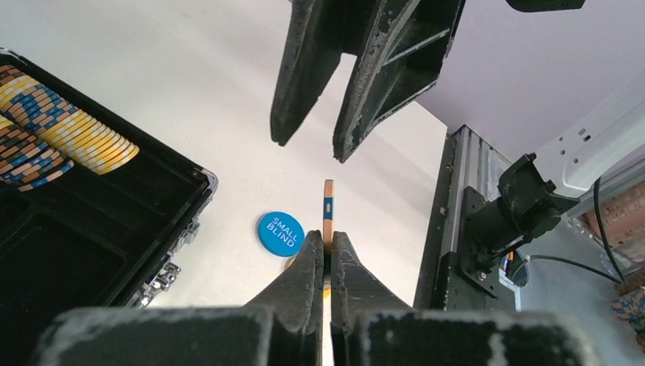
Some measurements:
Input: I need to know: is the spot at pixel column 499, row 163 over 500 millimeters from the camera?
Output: Yes.
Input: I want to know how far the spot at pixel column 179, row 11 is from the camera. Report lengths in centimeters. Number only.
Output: 53.3
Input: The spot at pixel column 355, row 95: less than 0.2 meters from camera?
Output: Yes.
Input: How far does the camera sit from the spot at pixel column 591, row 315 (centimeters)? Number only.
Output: 60.7
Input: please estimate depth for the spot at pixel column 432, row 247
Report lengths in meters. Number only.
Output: 0.515
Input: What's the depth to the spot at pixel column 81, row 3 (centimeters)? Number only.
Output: 44.4
